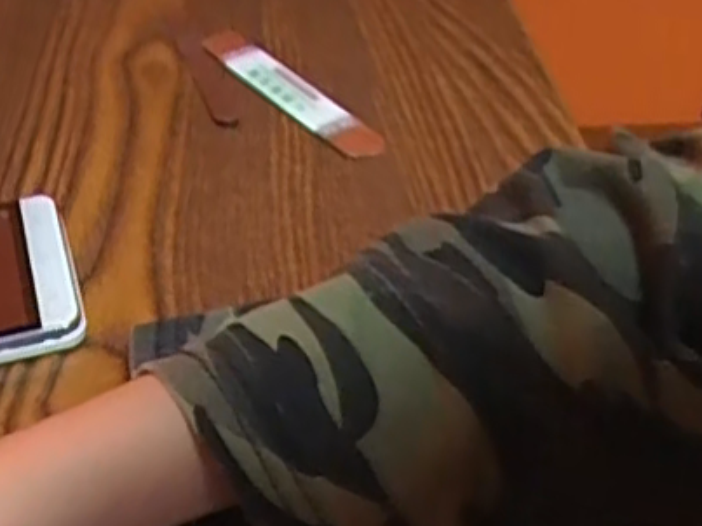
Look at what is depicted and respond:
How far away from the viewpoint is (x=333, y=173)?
0.40m

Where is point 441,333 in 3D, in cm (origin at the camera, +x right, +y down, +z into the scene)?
(2.3, 1.8, 25.2)

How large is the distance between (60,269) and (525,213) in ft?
0.51

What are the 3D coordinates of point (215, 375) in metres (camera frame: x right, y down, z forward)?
(-0.033, 0.027, 0.238)

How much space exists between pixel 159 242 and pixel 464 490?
6.31 inches

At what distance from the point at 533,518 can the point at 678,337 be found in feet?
0.20

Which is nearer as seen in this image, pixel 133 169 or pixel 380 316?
pixel 380 316

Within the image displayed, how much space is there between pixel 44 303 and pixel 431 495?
145 mm

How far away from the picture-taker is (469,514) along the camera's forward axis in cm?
25.1

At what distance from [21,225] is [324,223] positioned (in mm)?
110

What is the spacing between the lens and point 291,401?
23.8 centimetres

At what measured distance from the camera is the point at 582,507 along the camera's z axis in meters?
0.26

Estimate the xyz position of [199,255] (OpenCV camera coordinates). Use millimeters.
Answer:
(-55, -3, 355)

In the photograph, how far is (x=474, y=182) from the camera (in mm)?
395

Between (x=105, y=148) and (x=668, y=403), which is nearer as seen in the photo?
(x=668, y=403)

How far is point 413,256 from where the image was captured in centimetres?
27.4

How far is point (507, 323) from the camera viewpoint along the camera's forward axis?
0.839 ft

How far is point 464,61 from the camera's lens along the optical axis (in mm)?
463

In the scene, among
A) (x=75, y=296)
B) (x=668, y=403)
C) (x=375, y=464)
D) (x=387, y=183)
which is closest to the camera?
(x=375, y=464)

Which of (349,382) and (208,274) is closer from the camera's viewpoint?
(349,382)

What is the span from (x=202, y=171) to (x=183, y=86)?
0.07 metres

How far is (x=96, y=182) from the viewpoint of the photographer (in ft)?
1.27

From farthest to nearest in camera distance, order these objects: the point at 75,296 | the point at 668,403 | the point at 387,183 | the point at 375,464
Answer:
1. the point at 387,183
2. the point at 75,296
3. the point at 668,403
4. the point at 375,464
